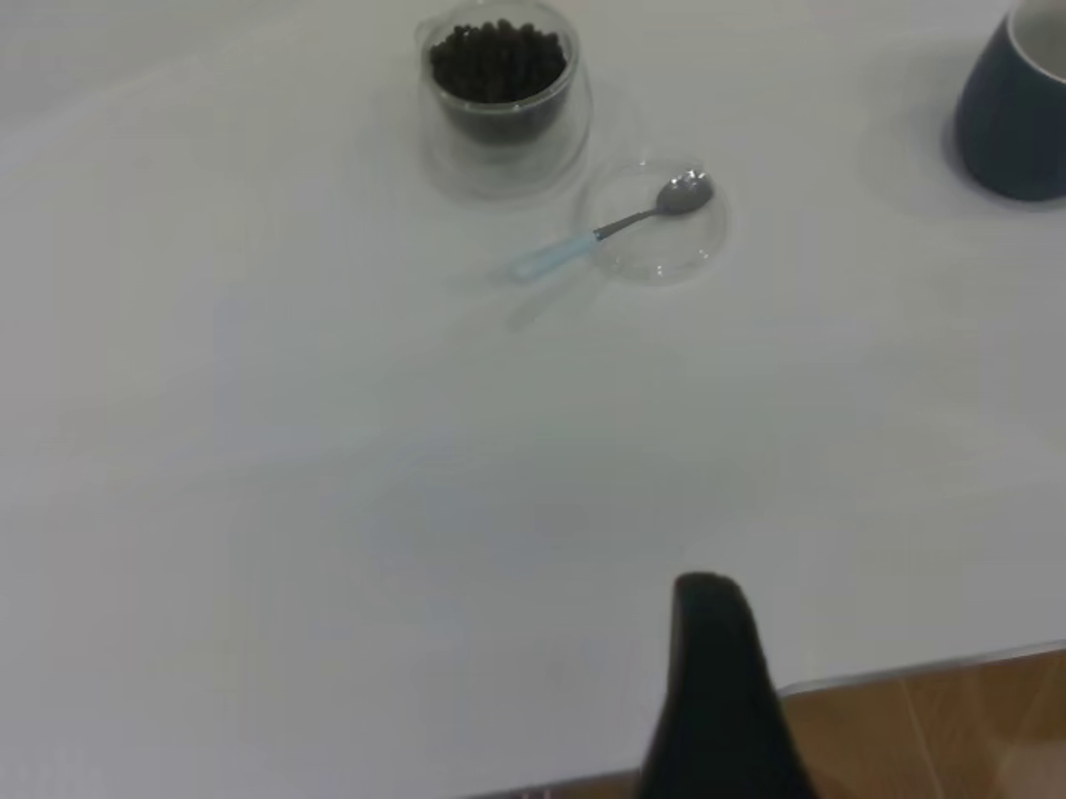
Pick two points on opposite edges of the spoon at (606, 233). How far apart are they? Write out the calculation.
Physical span ≈ 12.9 cm
Edge pixels: (515, 279), (710, 181)
Apparent span = √((710 − 515)² + (279 − 181)²) = 218 px
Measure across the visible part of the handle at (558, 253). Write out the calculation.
Physical span ≈ 5.4 cm
Edge pixels: (512, 276), (595, 235)
Apparent span = √((595 − 512)² + (276 − 235)²) = 93 px
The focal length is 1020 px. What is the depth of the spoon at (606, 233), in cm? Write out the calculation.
Depth = focal length × physical span / apparent span = 1020 × 12.9 / 218 = 60.4 cm
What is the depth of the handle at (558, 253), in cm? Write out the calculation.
Depth = focal length × physical span / apparent span = 1020 × 5.4 / 93 = 59.2 cm
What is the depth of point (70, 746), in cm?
46.5
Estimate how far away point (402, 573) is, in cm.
49.6
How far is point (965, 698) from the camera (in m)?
1.35
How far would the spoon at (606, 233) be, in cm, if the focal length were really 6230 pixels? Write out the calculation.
Depth = focal length × physical span / apparent span = 6230 × 12.9 / 218 = 368.7 cm
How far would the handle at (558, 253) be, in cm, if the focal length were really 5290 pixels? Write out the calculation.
Depth = focal length × physical span / apparent span = 5290 × 5.4 / 93 = 307.2 cm
